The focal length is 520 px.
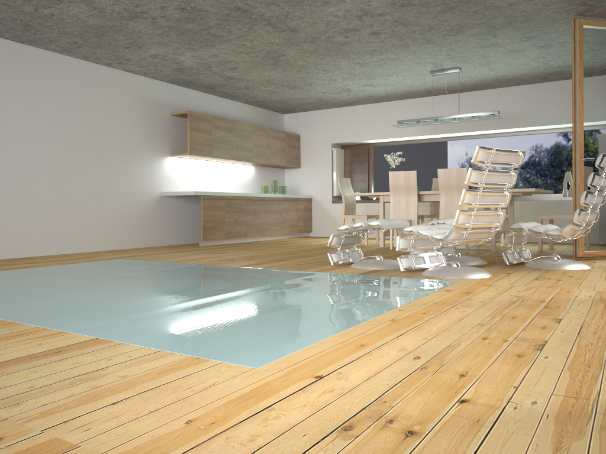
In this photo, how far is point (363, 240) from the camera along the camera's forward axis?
8896mm

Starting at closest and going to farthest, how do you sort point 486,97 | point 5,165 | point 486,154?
1. point 486,154
2. point 5,165
3. point 486,97

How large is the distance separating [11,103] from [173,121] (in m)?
2.47

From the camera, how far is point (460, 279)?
3.91 m

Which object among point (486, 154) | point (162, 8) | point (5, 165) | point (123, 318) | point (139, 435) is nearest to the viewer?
point (139, 435)

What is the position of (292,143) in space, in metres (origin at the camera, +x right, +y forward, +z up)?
(-0.21, 10.10, 1.31)

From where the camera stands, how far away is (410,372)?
1694 mm

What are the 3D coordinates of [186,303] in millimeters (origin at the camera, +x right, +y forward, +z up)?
(-661, 2965, -522)

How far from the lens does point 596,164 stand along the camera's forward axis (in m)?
4.27

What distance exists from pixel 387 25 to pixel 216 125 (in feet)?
11.8

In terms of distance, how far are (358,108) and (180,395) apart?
28.4 feet

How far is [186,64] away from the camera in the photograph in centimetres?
688

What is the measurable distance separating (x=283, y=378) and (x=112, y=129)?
20.2ft

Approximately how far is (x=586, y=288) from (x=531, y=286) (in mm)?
328

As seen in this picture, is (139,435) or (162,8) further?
(162,8)

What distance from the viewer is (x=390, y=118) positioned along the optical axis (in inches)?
368

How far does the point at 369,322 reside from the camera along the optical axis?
2.44 metres

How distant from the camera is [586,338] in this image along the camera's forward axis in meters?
2.12

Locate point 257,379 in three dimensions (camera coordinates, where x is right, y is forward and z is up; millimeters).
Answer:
(-141, 1628, -524)

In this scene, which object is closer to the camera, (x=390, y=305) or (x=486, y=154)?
(x=390, y=305)

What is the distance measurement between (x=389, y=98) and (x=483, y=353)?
7654mm

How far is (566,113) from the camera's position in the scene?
25.8ft

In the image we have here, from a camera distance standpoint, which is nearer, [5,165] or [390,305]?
[390,305]
